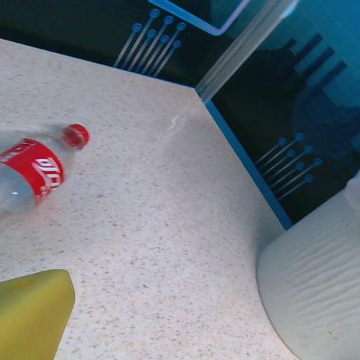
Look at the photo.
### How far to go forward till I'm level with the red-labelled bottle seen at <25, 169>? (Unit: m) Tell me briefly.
Looks like 0.170 m.

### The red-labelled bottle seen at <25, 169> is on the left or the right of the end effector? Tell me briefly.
left

